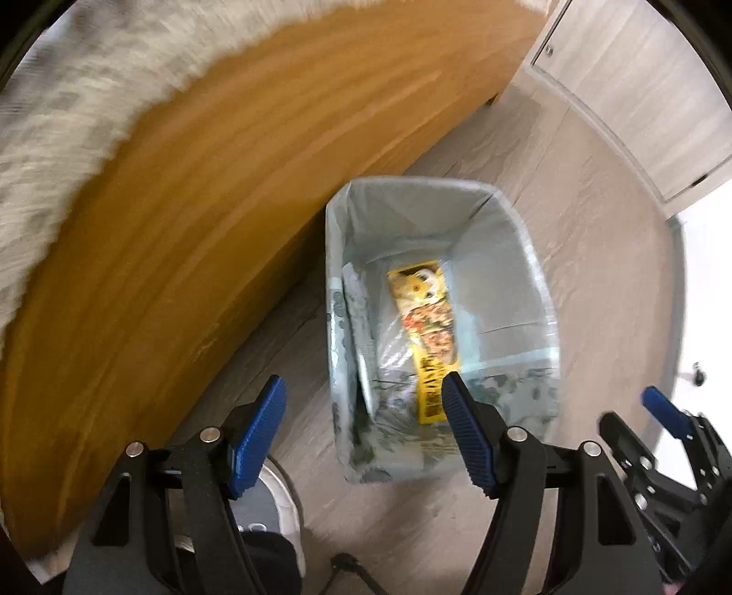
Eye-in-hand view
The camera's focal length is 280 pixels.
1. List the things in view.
A translucent bin, a yellow packet, a brown wooden piece of furniture with a speckled top, a wood-look floor, pale panels, part of a shoe, and black gripper parts with blue tips.
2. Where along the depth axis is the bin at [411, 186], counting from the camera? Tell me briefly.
Roughly 256 mm.
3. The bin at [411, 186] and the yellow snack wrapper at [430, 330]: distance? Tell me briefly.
About 216 mm apart.
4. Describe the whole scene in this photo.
The camera looks down into an open, translucent container standing on a wood-look floor, with a yellow packet lying inside it. A brown wooden piece of furniture with a speckled top runs along the left, and pale panels are visible at the upper right. Black gripper parts with blue tips reach in from the bottom and right edges.
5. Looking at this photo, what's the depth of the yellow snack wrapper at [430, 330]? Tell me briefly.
Roughly 401 mm.
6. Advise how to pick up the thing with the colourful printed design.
Reach in from above and pinch its sides gently.
